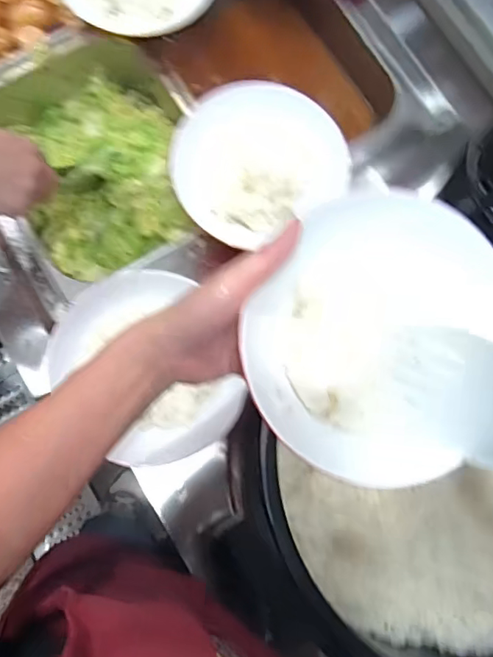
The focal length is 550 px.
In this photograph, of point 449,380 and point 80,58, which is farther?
point 80,58

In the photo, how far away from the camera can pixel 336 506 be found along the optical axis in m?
0.626

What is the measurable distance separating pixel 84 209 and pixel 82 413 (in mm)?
461

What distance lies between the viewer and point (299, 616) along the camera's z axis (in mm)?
471

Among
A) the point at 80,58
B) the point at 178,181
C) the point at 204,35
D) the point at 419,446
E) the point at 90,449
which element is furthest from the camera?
the point at 204,35

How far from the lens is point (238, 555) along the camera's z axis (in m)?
0.498

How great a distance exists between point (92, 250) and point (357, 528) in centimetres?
48.9

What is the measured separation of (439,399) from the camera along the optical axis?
395 mm

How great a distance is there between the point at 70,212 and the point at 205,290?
434 mm

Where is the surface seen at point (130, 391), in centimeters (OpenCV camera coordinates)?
(-7.9, 4.3, 35.9)

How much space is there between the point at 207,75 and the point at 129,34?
0.126 meters

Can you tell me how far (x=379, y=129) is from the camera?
78.0 cm

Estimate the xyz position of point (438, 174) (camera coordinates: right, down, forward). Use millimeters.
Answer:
(232, -186, 736)

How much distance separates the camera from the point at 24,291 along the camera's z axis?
0.623 meters

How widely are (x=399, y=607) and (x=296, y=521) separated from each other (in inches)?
5.94

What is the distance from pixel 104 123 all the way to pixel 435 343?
22.29 inches

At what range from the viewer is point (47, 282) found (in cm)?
63.3

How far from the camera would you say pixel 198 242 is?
26.78 inches

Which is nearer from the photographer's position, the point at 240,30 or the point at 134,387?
the point at 134,387

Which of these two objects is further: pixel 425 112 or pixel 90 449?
pixel 425 112

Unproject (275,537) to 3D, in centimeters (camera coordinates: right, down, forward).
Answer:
(2.5, 19.0, 48.8)

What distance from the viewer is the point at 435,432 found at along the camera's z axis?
39.3 cm

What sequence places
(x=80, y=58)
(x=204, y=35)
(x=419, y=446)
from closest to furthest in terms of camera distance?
(x=419, y=446) → (x=80, y=58) → (x=204, y=35)
